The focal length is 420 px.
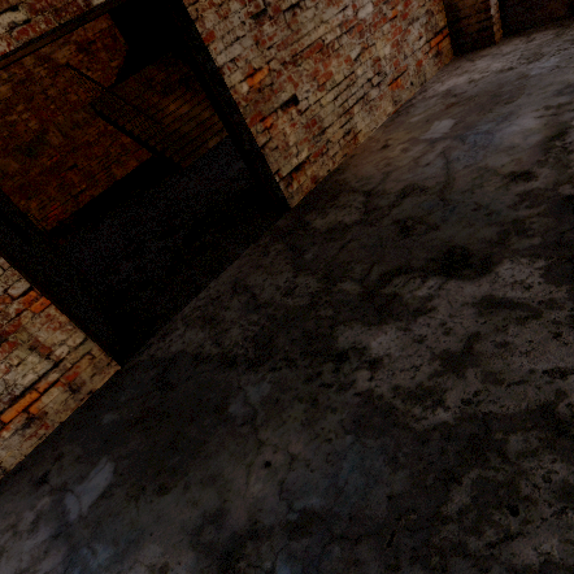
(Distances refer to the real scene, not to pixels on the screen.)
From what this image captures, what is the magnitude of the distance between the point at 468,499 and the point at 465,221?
6.64 feet

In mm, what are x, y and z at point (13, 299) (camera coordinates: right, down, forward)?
(-2024, 115, 3195)

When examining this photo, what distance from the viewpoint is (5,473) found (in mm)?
3266

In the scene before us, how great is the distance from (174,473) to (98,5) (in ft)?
11.1

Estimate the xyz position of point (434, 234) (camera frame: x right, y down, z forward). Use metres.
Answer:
(1.08, -0.37, 3.04)

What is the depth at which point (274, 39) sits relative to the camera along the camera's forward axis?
4.31 metres

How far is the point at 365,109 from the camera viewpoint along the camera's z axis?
5202mm

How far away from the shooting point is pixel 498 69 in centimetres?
497

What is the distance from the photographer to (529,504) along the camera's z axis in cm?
142

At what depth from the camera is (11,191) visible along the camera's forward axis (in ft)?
35.2

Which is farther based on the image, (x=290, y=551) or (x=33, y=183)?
(x=33, y=183)

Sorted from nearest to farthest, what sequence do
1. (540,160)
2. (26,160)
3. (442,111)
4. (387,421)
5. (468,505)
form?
(468,505) → (387,421) → (540,160) → (442,111) → (26,160)

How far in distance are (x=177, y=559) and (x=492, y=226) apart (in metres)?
2.73

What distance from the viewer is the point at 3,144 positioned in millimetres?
10550

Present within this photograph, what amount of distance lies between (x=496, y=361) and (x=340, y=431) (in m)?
0.85

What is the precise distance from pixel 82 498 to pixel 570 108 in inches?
186

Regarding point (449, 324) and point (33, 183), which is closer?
point (449, 324)

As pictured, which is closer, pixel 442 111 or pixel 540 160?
pixel 540 160

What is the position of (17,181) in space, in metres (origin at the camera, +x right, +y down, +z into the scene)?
(-6.53, -2.49, 10.78)

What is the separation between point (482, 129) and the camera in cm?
398

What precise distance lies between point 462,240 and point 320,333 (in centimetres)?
116

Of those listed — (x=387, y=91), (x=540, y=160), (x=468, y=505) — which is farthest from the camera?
(x=387, y=91)

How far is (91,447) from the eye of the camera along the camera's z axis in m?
3.01
